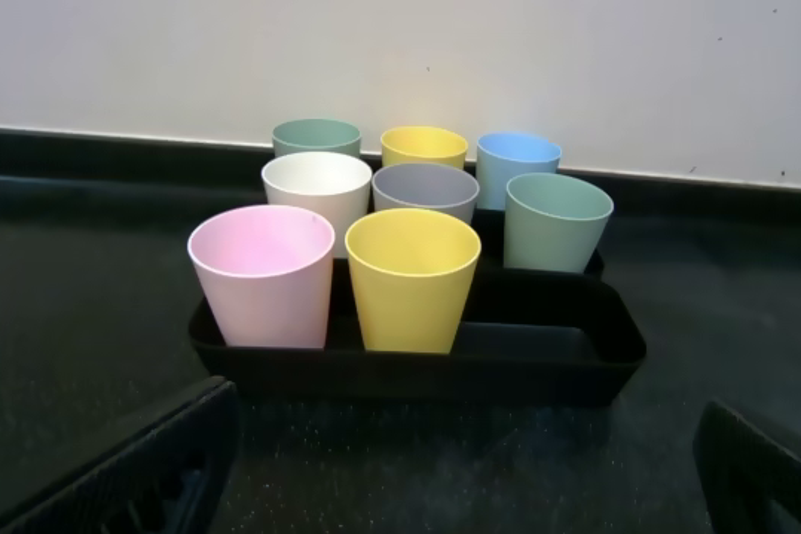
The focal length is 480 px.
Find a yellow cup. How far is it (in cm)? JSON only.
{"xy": [412, 244], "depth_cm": 30.0}
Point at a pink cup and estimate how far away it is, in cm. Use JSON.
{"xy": [260, 246], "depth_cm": 27.8}
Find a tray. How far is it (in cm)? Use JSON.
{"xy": [550, 342], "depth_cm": 33.5}
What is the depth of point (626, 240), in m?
0.481
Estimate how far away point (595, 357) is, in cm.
32.6
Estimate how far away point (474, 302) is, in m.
0.337
